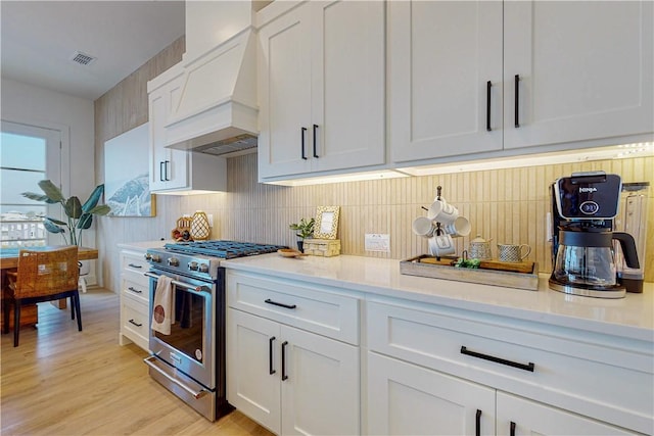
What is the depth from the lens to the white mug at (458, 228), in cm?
135.0
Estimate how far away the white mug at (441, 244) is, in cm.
134.0
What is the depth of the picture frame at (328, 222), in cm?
193.1
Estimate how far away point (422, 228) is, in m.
1.353
